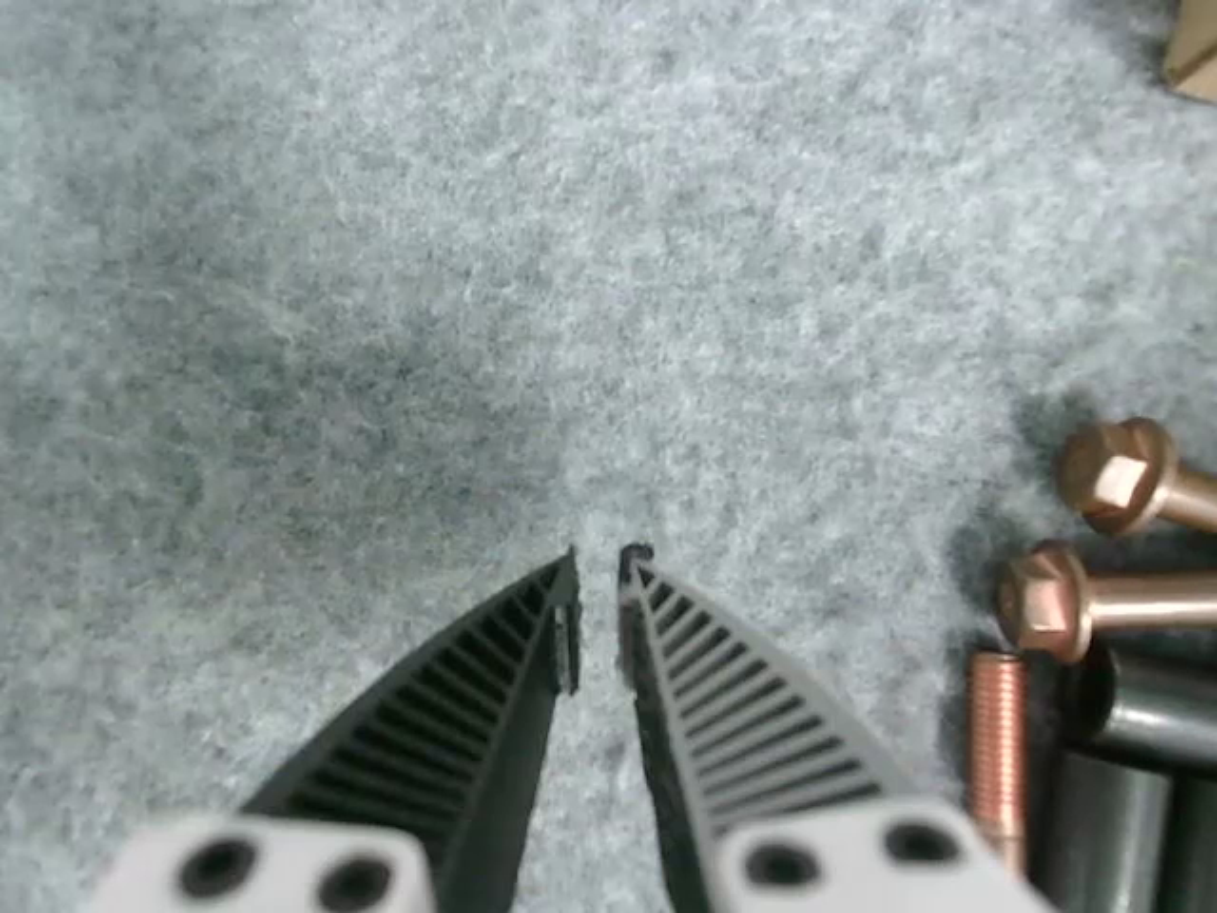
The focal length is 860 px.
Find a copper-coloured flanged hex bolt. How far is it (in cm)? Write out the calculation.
Location: (1122, 476)
Endpoints: (1134, 419), (1139, 529)
Size in pixels = √((1139 − 1134)² + (529 − 419)²) = 110 px
Physical size ≈ 1.9 cm
Depth = focal length × physical size ÷ size in pixels = 860 × 1.9 ÷ 110 = 14.9 cm
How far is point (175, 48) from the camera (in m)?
0.159
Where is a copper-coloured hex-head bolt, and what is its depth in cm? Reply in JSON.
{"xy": [999, 683], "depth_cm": 14.4}
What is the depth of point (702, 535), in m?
0.151
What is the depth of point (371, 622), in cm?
15.0
